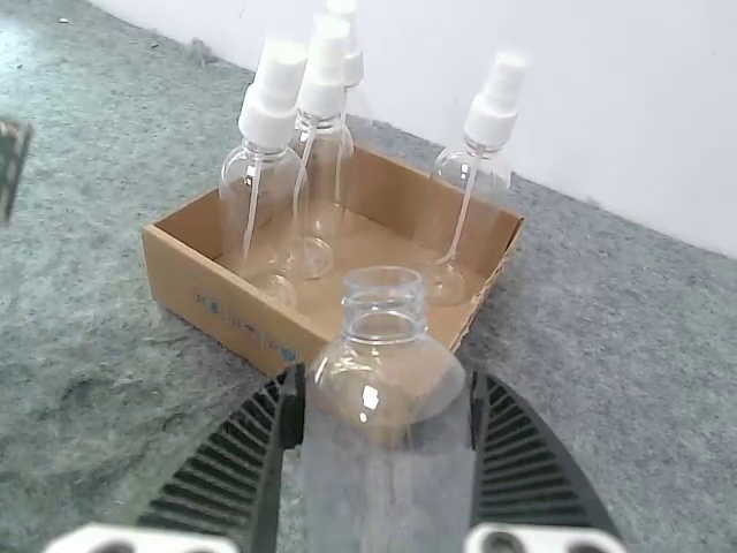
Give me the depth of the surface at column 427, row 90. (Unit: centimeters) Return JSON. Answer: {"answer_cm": 47.5}
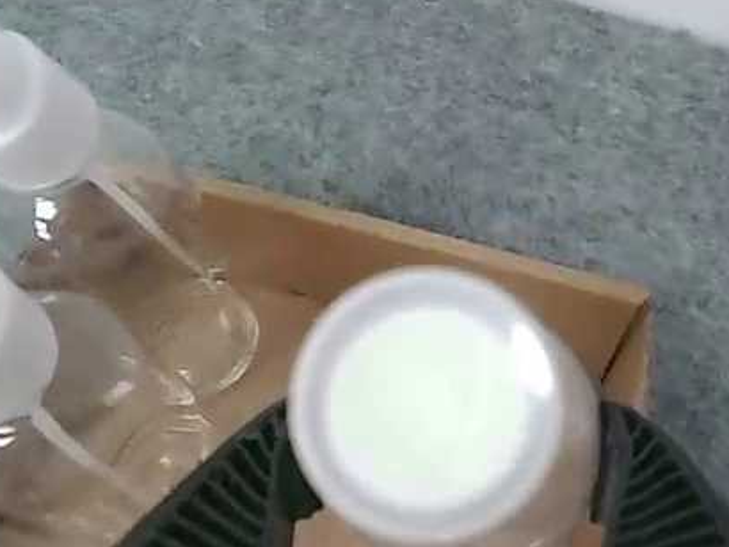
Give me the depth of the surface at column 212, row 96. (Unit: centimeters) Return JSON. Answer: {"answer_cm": 39.4}
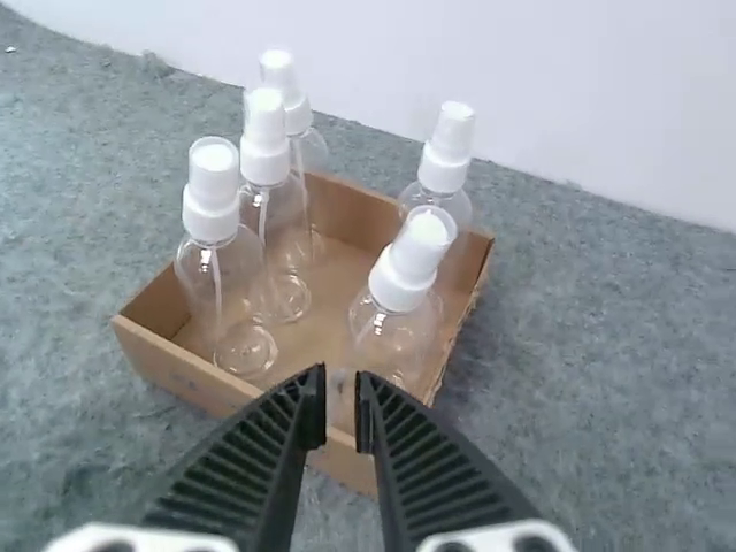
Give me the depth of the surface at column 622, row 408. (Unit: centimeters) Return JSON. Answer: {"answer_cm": 34.8}
